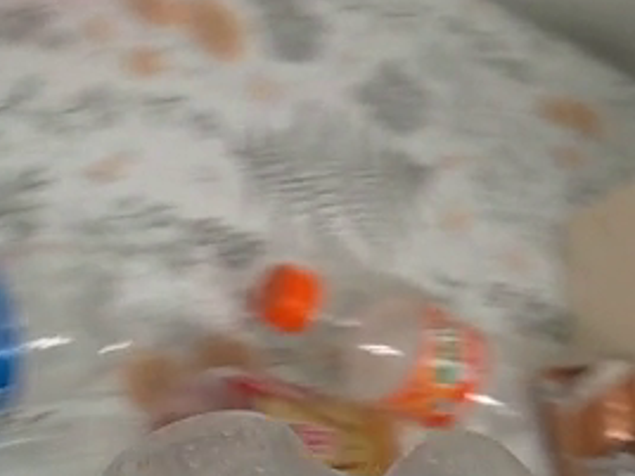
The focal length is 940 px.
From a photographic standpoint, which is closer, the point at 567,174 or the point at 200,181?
the point at 200,181

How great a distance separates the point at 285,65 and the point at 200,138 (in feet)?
0.294

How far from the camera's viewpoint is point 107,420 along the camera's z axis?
1.277 feet

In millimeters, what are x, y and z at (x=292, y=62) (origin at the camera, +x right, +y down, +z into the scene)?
(-15, -102, 542)

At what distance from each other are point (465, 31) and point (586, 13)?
0.665 ft

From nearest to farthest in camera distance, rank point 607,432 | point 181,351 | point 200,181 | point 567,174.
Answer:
1. point 181,351
2. point 200,181
3. point 607,432
4. point 567,174

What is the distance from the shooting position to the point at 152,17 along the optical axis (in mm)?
482

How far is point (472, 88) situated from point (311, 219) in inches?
8.24

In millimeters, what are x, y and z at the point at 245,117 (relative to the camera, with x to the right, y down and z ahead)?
(-39, -65, 502)

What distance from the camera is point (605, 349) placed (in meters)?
0.602

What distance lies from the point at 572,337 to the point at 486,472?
55.9 centimetres

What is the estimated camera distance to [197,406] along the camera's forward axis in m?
0.373

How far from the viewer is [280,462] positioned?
9.4cm

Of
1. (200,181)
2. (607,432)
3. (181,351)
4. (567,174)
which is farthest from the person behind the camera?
(567,174)

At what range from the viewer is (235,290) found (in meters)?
0.458

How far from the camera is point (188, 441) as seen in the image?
9.6 cm

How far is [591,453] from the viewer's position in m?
0.541

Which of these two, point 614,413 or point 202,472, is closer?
point 202,472

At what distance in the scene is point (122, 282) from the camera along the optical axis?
1.365 ft

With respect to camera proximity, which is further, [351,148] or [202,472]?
[351,148]

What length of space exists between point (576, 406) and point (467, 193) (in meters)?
0.153

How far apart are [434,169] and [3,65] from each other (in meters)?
0.284

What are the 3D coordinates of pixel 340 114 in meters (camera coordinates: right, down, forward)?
(0.013, -0.073, 0.554)
